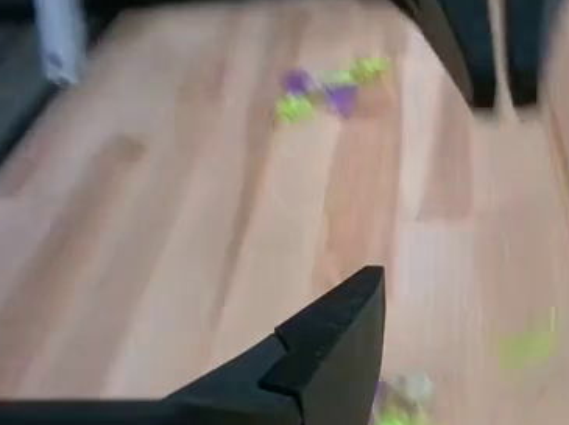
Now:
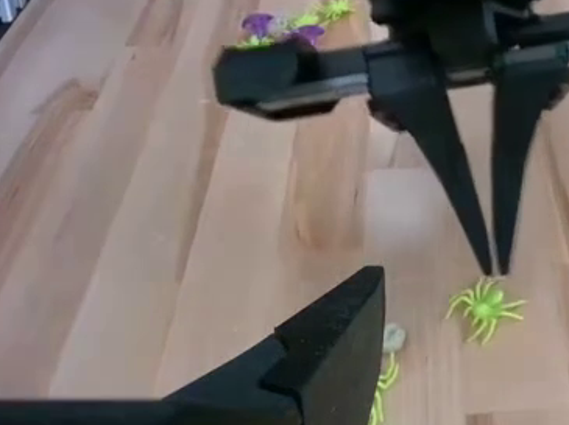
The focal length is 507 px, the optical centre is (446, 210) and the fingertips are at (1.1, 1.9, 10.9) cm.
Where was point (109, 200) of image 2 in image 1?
[152, 246]
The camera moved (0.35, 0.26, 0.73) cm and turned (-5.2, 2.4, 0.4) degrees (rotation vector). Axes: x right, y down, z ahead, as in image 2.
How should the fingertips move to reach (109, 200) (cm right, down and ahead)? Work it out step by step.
In image 1: (152, 246)
Lens distortion: small, but there's too little parallax to triangulate reliably
Depth by eye: about 27.1 cm
Right of the camera: about -18.2 cm
Down from the camera: about -0.5 cm
Offset = (right, down, depth) - fingertips = (-18.2, -0.5, 27.1) - (1.1, 1.9, 10.9) = (-19.3, -2.4, 16.2) cm
Between the fingers? no
